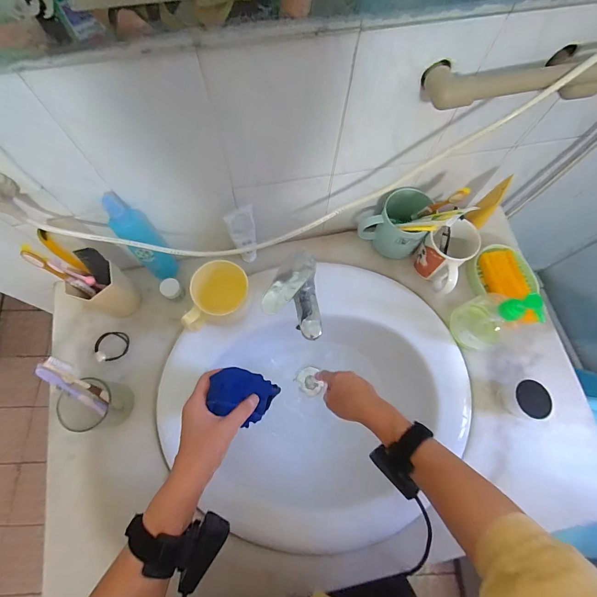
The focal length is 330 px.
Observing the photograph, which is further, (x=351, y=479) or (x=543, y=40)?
(x=351, y=479)

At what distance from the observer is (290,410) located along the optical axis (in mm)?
649

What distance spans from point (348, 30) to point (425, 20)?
75mm

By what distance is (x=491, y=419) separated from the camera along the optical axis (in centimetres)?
54.6

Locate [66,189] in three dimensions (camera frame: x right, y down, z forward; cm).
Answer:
(-29.6, -13.8, 41.6)

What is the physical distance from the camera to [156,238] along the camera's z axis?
1.730 ft

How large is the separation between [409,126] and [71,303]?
62.3 cm

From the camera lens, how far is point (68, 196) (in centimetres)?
42.5

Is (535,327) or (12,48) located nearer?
(12,48)

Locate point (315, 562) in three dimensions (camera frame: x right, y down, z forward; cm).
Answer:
(2.8, 42.5, 52.5)

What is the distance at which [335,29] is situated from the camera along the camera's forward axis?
0.296 metres

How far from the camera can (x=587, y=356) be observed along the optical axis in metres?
1.243

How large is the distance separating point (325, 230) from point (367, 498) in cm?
48.2

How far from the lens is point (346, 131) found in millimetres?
420

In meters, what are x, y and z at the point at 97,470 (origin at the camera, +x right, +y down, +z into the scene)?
(-0.309, 0.265, 0.501)

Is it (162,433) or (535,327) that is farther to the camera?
(535,327)

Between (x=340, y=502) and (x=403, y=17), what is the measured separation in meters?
0.670

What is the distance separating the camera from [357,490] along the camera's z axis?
1.866ft

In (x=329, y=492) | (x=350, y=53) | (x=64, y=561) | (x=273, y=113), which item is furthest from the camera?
(x=329, y=492)

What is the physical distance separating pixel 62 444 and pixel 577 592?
619 mm

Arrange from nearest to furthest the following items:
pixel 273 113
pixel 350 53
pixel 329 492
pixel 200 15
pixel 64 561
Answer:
pixel 200 15 < pixel 350 53 < pixel 273 113 < pixel 64 561 < pixel 329 492

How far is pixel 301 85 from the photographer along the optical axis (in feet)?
1.131

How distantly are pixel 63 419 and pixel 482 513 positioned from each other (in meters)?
0.526
